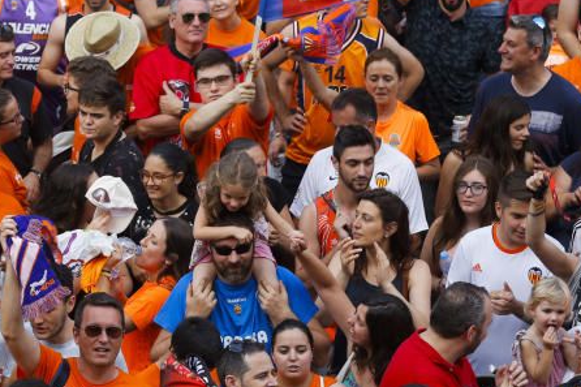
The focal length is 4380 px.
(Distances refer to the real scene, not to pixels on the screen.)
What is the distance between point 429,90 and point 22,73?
2533 millimetres

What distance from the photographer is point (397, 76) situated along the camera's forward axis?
23075mm

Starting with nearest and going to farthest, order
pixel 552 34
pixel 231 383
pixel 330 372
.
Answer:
pixel 231 383 → pixel 330 372 → pixel 552 34

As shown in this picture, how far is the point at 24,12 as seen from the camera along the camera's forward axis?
25.2 m

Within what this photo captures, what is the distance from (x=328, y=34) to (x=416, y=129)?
1092 millimetres

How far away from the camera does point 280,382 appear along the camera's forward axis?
1751 centimetres

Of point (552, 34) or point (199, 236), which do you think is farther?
point (552, 34)

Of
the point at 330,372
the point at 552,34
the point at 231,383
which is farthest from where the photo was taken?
the point at 552,34

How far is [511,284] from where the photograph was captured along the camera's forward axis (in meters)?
19.8

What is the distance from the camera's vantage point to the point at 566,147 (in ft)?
74.1

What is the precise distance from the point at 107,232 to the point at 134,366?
4.99ft

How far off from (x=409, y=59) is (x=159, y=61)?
1.71m

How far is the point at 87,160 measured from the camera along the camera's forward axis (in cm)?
2170

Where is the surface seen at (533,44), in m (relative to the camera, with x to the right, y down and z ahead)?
(1.24, -0.76, 22.42)

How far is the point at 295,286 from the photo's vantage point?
19.2 metres

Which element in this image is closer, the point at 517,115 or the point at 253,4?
the point at 517,115

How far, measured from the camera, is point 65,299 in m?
18.3

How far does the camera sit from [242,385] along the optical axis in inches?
663

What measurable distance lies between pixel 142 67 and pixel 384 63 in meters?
1.42

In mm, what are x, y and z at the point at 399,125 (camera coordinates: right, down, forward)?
(569, -354, 22889)

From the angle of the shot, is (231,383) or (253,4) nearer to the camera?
(231,383)

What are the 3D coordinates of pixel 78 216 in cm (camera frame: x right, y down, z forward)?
(-100, 11, 2070)

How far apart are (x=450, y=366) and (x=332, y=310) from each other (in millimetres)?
1556
